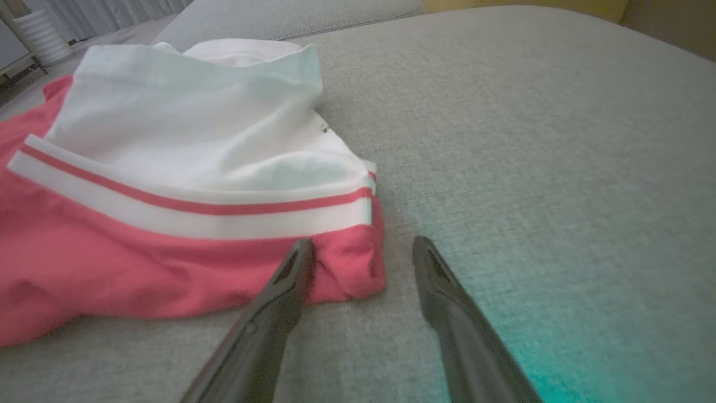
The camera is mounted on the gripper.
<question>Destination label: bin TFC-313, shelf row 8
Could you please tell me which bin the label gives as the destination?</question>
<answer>Bin TFC-313</answer>
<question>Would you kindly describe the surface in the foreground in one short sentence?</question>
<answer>It is a grey, fabric-covered surface that looks like a cushion or sofa seat.</answer>
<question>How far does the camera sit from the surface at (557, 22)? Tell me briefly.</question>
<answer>Around 224 mm.</answer>
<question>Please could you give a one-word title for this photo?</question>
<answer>Laundry</answer>
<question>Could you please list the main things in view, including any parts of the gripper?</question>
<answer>A garment, two gripper fingers, a padded seat</answer>
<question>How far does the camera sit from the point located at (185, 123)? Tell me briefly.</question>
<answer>Looks like 114 mm.</answer>
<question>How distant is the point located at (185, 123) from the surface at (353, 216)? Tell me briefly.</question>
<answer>Approximately 83 mm.</answer>
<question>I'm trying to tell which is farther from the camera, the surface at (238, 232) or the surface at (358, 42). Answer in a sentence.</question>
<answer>The surface at (358, 42) lies farther out.</answer>
